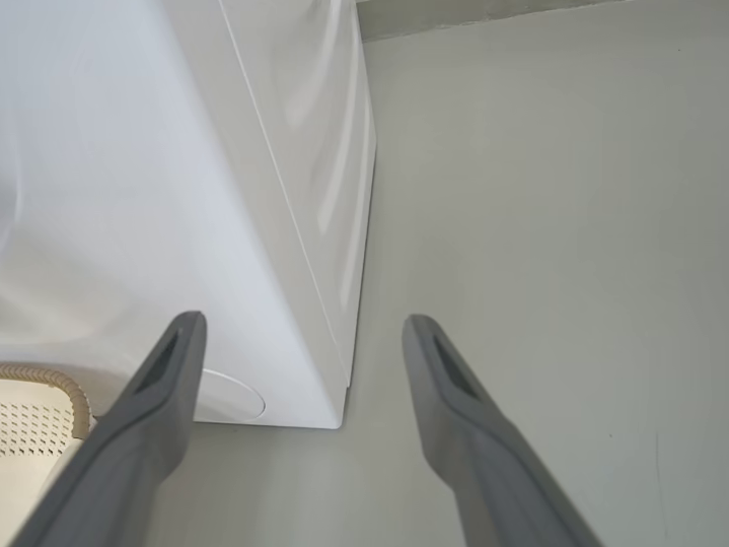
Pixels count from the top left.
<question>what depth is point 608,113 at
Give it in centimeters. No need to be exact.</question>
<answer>64 centimeters</answer>
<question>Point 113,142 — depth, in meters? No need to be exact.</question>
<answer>0.20 meters</answer>
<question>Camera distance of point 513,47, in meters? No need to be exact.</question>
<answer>0.77 meters</answer>
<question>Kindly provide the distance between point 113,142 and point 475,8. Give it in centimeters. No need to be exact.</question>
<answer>76 centimeters</answer>
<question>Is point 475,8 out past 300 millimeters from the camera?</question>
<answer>yes</answer>
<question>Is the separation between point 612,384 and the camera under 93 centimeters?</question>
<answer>yes</answer>
